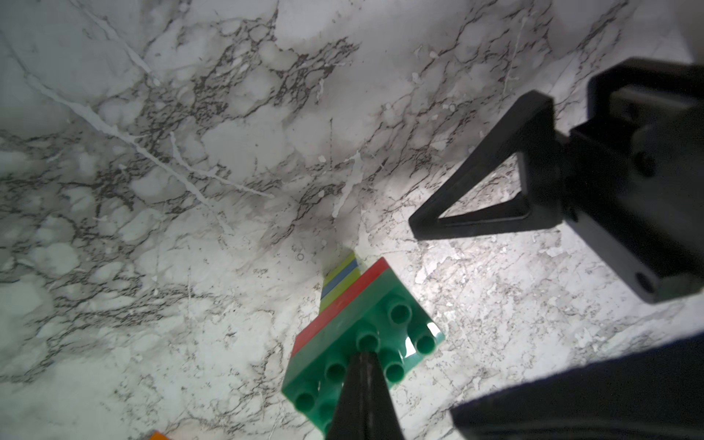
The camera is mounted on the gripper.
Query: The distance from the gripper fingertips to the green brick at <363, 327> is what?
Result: 1.5 centimetres
